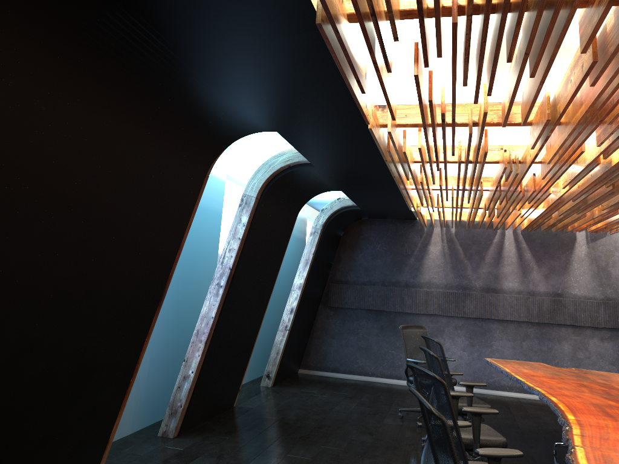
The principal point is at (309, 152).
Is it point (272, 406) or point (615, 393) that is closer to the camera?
point (615, 393)

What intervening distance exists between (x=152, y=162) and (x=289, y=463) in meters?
3.32

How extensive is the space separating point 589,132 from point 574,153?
1.95 feet

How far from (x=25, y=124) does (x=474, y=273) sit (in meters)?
8.85

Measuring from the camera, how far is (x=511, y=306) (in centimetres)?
968

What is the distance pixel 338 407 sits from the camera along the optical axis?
7.66 metres

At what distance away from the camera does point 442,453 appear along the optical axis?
245cm

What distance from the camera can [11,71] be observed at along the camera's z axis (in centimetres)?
270

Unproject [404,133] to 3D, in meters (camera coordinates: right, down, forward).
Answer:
(0.86, -0.17, 4.76)

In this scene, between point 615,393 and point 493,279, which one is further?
point 493,279

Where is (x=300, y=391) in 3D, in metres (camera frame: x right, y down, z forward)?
(-0.15, 3.89, 8.64)

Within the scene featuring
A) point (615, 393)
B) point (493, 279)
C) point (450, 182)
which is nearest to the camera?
point (615, 393)

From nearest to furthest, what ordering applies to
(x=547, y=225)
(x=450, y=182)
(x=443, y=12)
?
(x=443, y=12) < (x=450, y=182) < (x=547, y=225)

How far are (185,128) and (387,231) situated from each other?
23.3 feet

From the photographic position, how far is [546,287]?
31.6 feet

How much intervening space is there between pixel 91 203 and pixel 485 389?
27.8ft

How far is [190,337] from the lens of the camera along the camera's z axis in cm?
710

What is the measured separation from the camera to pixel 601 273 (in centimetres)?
946

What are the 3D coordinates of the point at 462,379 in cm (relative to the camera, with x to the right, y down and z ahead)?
(278, 411, 960)

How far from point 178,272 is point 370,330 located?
15.8 ft

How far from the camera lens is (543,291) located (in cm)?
962

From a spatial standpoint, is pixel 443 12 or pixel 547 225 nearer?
pixel 443 12

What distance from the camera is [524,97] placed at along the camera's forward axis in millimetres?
3665
